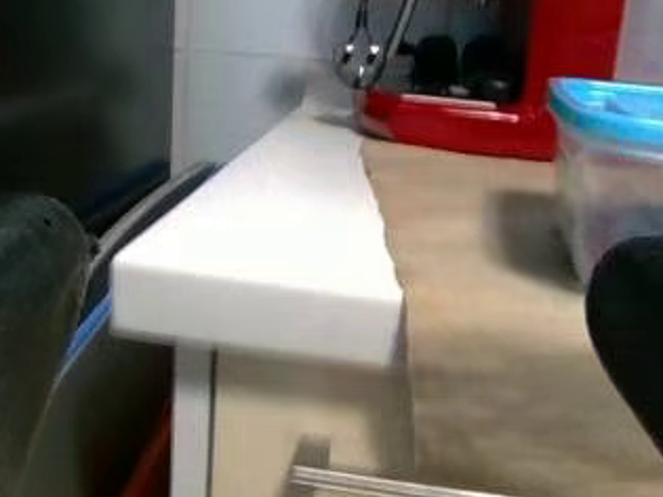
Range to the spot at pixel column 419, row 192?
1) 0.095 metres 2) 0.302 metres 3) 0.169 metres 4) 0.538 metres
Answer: 4) 0.538 metres
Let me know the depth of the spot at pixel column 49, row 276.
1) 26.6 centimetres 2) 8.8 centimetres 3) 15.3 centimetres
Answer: 2) 8.8 centimetres
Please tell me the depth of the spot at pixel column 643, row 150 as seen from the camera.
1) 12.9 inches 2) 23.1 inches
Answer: 1) 12.9 inches
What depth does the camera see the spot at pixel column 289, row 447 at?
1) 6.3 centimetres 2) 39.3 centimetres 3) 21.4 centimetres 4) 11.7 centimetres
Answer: 2) 39.3 centimetres
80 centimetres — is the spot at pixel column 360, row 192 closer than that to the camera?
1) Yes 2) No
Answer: 1) Yes
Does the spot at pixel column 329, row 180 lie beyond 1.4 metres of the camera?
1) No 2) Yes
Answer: 1) No
